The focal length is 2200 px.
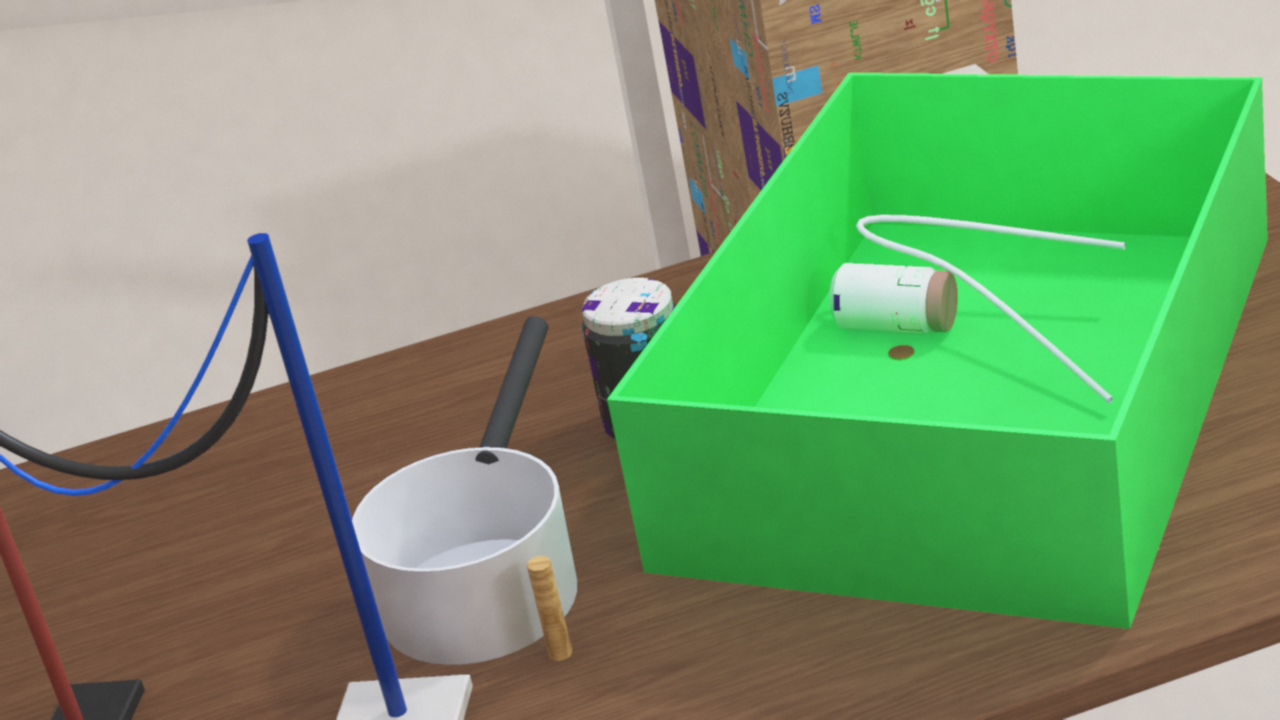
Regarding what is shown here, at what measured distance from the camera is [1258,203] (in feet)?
6.675

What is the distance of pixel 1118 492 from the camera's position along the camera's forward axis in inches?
62.11

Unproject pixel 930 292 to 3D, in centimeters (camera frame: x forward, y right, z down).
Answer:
(201.0, 26.6, -6.2)

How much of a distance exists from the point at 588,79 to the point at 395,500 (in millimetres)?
2825

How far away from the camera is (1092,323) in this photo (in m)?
2.014

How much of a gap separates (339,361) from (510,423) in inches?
74.48

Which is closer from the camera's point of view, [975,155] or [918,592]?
[918,592]

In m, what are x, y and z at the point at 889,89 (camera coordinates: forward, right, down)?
(2.162, 0.246, -0.266)

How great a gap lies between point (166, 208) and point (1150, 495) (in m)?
3.037

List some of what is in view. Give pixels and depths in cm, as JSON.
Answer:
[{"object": "jar", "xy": [893, 298], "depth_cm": 202.1}, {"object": "pot", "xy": [467, 527], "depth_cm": 187.2}]

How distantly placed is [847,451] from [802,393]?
344mm

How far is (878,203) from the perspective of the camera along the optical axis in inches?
88.09

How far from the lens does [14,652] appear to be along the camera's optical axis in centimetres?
186.6

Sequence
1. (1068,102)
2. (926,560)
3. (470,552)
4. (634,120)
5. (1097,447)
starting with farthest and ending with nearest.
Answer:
1. (634,120)
2. (1068,102)
3. (470,552)
4. (926,560)
5. (1097,447)

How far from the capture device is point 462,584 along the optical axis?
1.701 meters

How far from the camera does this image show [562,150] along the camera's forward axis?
14.061ft

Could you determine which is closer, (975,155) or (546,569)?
(546,569)

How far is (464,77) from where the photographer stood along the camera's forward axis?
4.692 meters
